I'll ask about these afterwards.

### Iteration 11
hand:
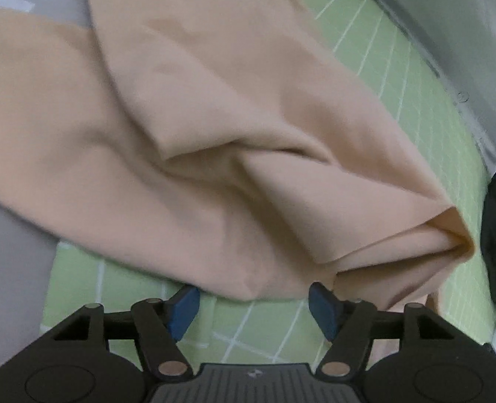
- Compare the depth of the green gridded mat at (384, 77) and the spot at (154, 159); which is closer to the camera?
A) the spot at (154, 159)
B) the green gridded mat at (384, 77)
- A
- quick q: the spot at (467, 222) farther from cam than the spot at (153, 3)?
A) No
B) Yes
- B
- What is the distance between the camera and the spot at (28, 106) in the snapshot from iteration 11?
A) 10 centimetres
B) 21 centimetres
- A
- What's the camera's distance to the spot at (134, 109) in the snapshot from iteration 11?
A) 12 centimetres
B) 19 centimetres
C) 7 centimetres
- A

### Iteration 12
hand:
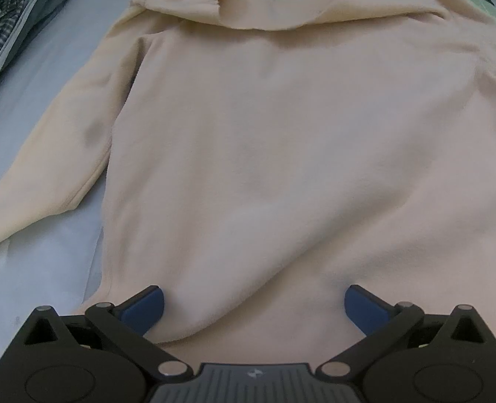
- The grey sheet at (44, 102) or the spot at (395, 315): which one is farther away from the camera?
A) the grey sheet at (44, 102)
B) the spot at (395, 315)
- A
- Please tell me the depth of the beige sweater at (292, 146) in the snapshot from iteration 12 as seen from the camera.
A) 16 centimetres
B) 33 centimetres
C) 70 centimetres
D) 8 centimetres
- A
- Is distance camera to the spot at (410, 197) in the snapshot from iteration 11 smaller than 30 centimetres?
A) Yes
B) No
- A
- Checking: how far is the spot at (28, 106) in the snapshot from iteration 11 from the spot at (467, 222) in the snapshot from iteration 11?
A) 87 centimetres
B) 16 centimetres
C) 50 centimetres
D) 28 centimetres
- C
